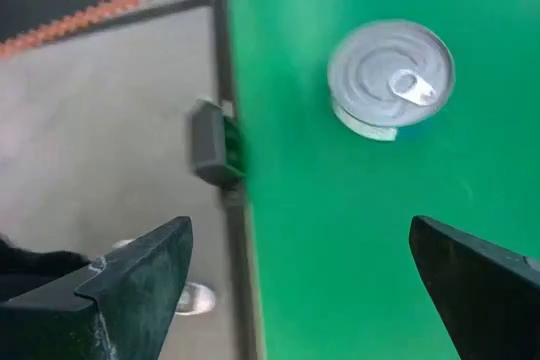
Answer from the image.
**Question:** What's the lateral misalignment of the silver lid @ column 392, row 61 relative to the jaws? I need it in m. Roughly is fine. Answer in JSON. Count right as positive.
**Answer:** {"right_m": 0.07}

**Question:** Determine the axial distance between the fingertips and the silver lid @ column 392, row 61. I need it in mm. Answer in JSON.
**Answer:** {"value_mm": 160}

